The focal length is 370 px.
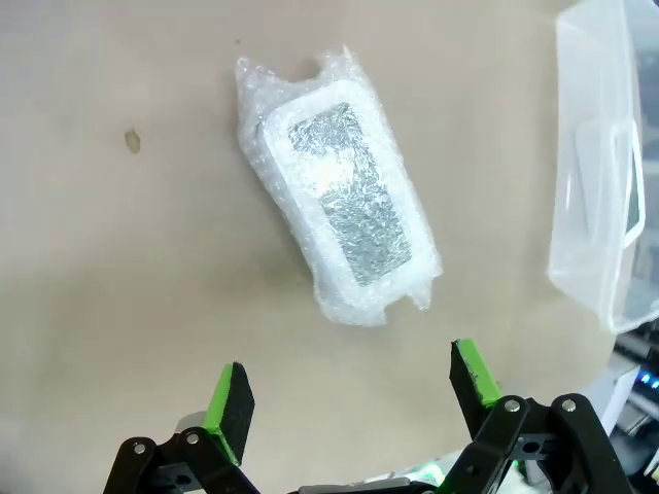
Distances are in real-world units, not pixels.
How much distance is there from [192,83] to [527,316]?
1.256 feet

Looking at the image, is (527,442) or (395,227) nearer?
(527,442)

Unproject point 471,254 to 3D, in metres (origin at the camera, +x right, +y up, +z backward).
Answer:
(0.127, -0.004, -0.315)

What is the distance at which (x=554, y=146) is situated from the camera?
0.315 metres

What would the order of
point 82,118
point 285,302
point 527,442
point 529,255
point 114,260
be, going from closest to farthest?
point 527,442
point 82,118
point 114,260
point 285,302
point 529,255

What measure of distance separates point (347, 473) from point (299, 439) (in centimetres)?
8.4

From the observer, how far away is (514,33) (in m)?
0.274

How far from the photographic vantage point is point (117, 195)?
8.88 inches

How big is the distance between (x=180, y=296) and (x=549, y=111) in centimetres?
37.0

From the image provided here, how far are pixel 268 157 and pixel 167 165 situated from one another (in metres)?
0.080

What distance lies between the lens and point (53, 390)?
24.2 cm

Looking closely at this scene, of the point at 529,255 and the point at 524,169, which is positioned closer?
the point at 524,169

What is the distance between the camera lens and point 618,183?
9.24 inches

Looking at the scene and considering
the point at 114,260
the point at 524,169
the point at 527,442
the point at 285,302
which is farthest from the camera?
the point at 524,169

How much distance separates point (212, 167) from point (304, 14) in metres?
0.128

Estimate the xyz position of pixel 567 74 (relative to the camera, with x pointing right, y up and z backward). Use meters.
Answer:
(0.237, 0.174, -0.284)

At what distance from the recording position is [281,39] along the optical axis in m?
0.229

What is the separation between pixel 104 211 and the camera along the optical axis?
22.5cm

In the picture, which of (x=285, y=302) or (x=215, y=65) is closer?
(x=215, y=65)

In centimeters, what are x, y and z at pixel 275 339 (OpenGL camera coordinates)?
(-4.1, -6.9, -28.5)

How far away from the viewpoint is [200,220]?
0.809 feet

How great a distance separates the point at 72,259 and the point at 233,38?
0.635 feet

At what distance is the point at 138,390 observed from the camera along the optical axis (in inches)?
10.40
